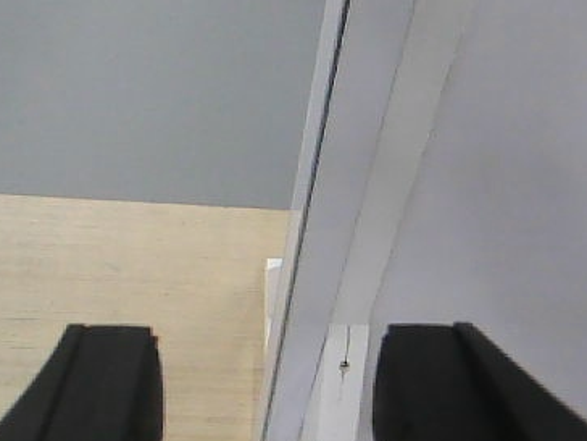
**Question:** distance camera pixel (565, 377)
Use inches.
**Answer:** 27.6

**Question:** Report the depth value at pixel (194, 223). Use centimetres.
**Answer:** 142.0

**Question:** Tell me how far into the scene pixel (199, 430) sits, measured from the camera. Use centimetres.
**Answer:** 117.1

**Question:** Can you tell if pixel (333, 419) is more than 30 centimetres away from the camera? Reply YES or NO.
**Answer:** YES

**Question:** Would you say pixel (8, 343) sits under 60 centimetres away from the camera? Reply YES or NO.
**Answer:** NO

